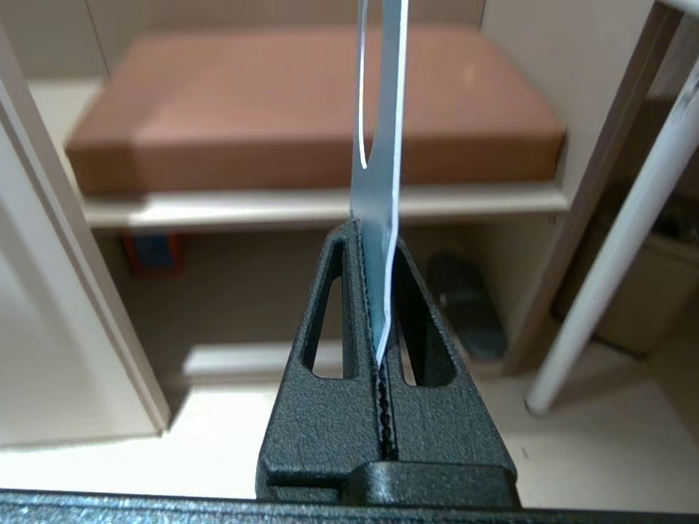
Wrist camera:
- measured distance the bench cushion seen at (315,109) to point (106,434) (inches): 25.8
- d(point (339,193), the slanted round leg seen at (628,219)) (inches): 14.6
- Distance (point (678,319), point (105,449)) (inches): 47.6
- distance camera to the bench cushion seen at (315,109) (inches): 26.5
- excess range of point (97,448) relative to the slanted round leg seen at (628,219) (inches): 8.1
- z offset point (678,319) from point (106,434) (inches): 11.2
